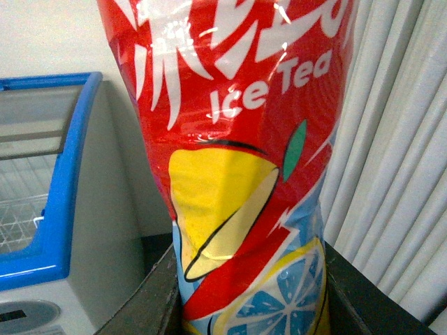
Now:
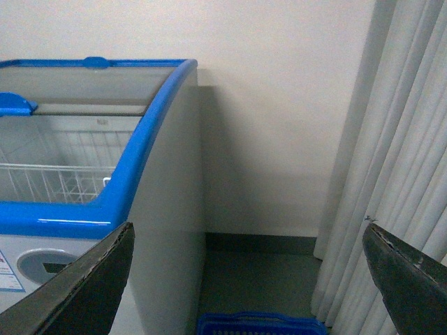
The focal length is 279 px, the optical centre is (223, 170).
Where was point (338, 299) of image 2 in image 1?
hidden
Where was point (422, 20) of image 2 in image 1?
hidden
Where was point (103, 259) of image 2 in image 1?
on the gripper
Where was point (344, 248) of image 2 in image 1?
hidden
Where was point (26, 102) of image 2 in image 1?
out of view
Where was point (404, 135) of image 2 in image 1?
hidden
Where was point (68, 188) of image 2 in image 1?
out of view
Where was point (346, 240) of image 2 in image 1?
hidden
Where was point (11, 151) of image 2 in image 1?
out of view
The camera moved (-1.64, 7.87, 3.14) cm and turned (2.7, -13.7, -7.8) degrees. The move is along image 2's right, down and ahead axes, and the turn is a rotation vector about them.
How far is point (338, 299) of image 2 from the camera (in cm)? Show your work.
Match in image 1: hidden, so can't triangulate
Depth by eye ≈ 81.0 cm
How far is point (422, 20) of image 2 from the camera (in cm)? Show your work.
Match in image 1: hidden, so can't triangulate
Depth by eye ≈ 46.7 cm
